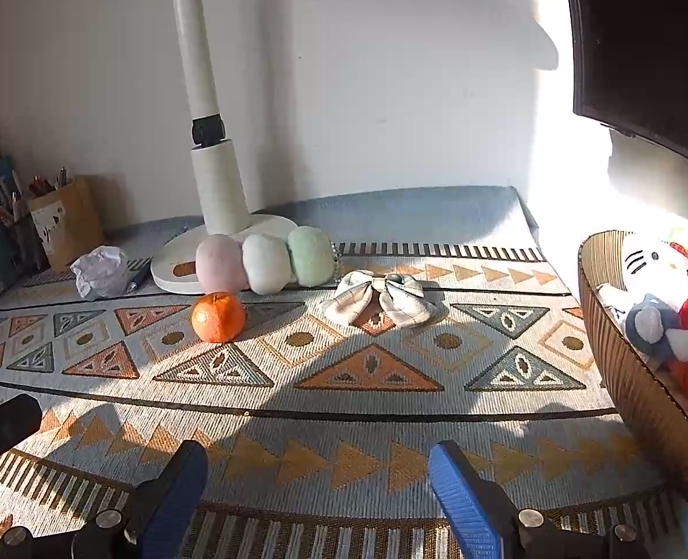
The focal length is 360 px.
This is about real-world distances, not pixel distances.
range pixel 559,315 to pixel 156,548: 29.2 cm.
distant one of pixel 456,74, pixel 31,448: Pixel 456,74.
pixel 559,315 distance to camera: 24.9 cm.
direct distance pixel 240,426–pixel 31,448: 15.8 cm.
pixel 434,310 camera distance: 24.5 cm.
